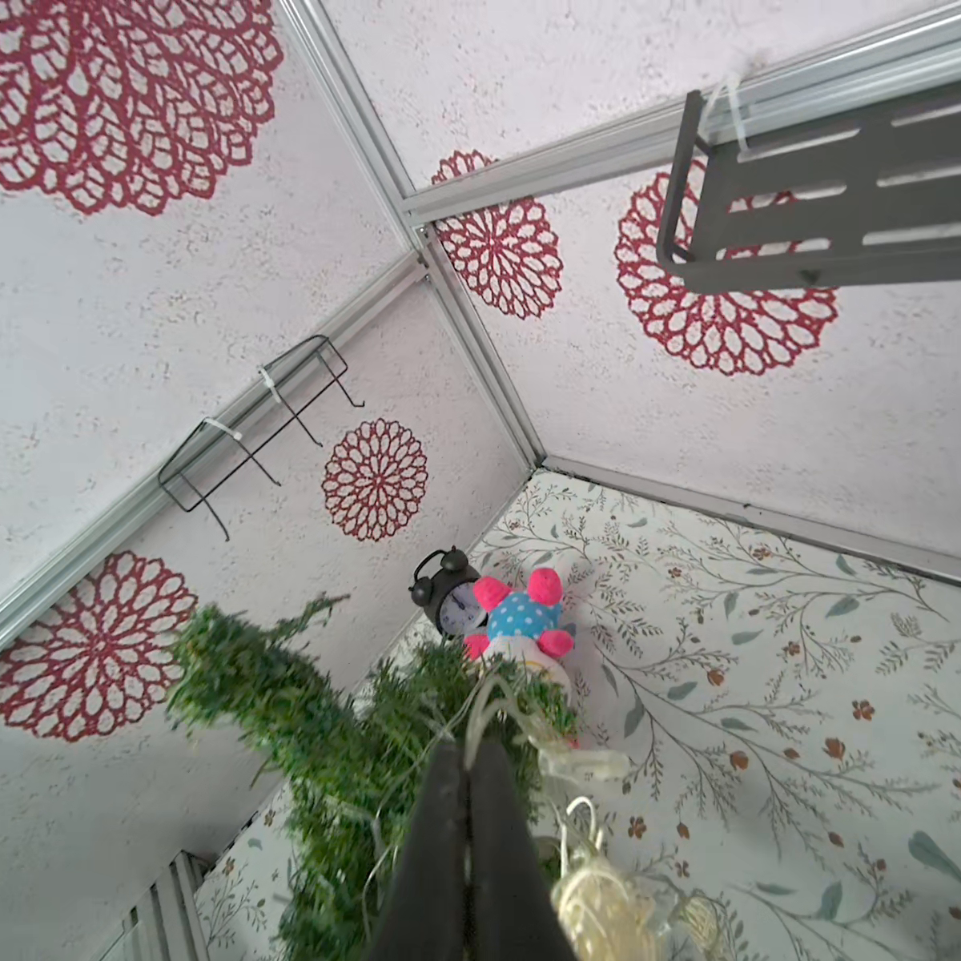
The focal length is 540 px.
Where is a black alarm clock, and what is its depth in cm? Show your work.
Location: (445, 592)
Edge pixels: (427, 616), (477, 571)
Size in pixels = sqrt((477 - 427)^2 + (616 - 571)^2) = 67 px
True size: about 8.3 cm
Distance = focal length * true size / size in pixels = 540 * 8.3 / 67 = 66.9 cm
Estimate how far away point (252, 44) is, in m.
0.59
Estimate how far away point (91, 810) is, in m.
0.63
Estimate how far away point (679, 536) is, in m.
0.67
